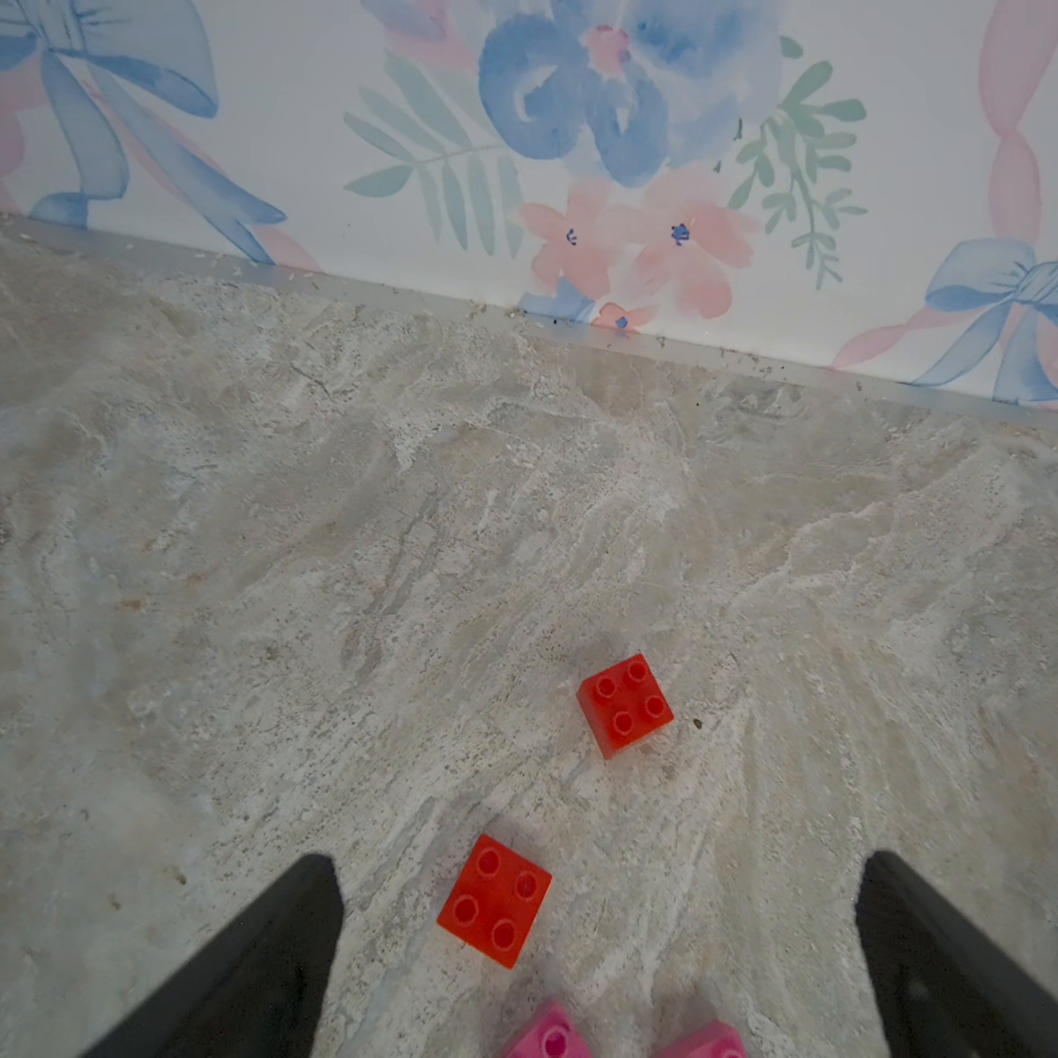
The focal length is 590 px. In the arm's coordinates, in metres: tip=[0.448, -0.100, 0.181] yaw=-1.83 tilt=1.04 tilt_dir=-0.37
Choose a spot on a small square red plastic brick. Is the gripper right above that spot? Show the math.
Small square red plastic brick: at (493, 905)
Where the gripper would land: (528, 908)
Error right in the picture: about -0.014 m
Error up in the picture: about 0.002 m
Picture right, in the arm's axes = (cos(yaw), sin(yaw)) = (cos(-1.83), sin(-1.83)) = (-0.256, -0.967)
Picture up, in the arm's axes = (-sin(yaw), cos(yaw)) = (0.967, -0.256)
Move = error right * picture right + error up * picture up = -0.014 * (-0.256, -0.967) + 0.002 * (0.967, -0.256) = (0.006, 0.013) m
Goal = tip + move = (0.448, -0.100) + (0.006, 0.013) = (0.454, -0.087) m
Distance to move = sqrt(0.006^2 + 0.013^2) = 0.014 m
Lined up (within 0.02 m)? 0.014 < 0.02, so yes
